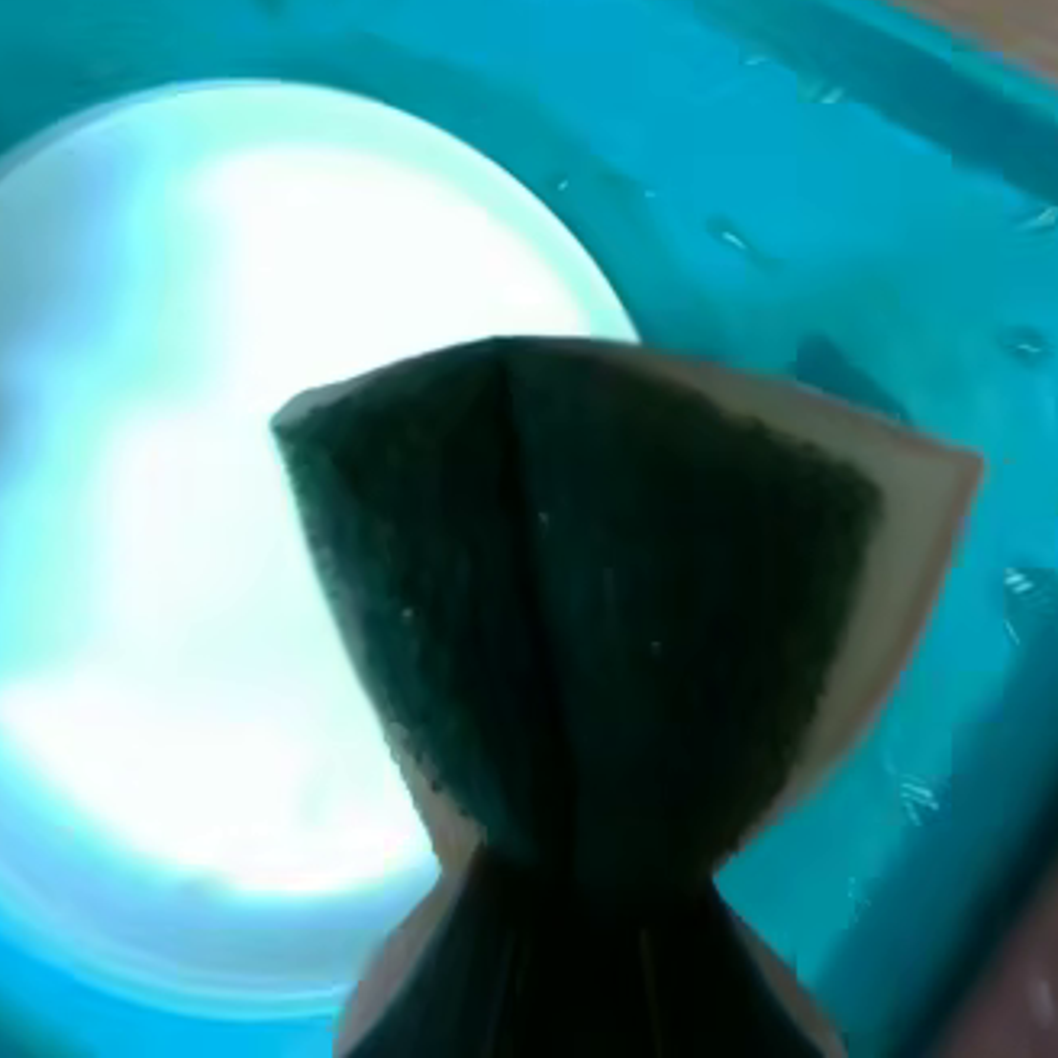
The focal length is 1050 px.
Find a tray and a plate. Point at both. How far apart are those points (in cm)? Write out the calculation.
Tray: pixel (1014, 317), depth ≈ 21.3 cm
Plate: pixel (172, 449), depth ≈ 24.2 cm
Offset across the image ≈ 18.5 cm
Depth offset = 24.2 − 21.3 = 2.9 cm
Total distance = √(offset across the image² + depth offset²) = √(18.5² + 2.9²) = 18.7 cm
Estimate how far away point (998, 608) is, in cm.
21.4
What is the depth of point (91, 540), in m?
0.246
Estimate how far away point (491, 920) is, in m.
0.069
